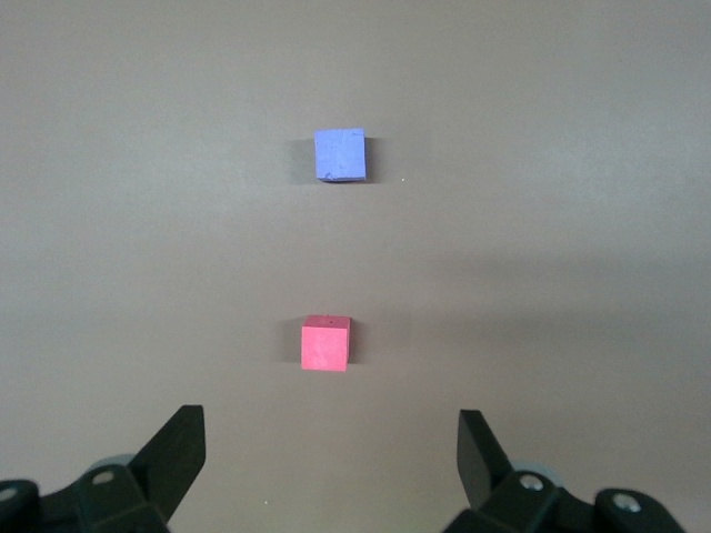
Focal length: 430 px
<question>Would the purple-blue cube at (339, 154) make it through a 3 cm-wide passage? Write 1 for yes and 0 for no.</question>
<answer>0</answer>
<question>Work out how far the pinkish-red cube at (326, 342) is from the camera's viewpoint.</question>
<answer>About 56.6 cm from the camera.</answer>
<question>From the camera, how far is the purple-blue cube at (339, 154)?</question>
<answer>Looks like 53.1 cm.</answer>
